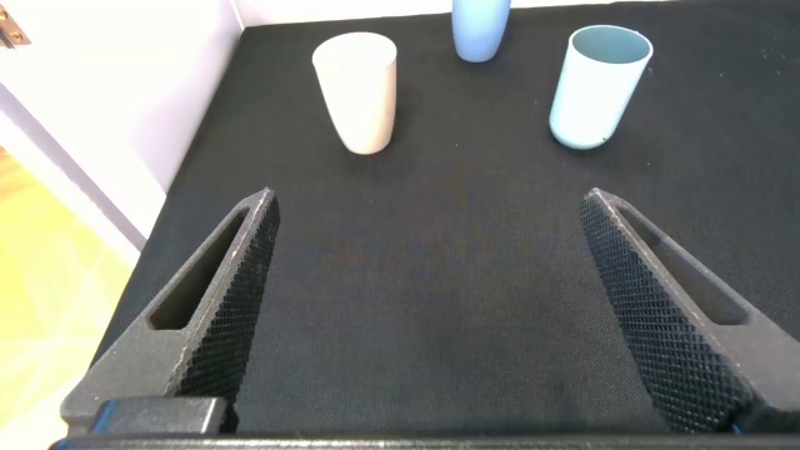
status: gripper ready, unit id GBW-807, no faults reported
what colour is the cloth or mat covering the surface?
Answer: it's black.
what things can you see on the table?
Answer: three cups on a dark surface
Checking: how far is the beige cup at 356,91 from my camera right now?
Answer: roughly 14.4 inches
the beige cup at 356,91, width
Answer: roughly 2.8 inches
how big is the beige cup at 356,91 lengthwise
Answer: roughly 4.6 inches
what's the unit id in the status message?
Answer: the unit id is GBW-807.
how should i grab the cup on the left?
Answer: grip its sides gently, keep it upright
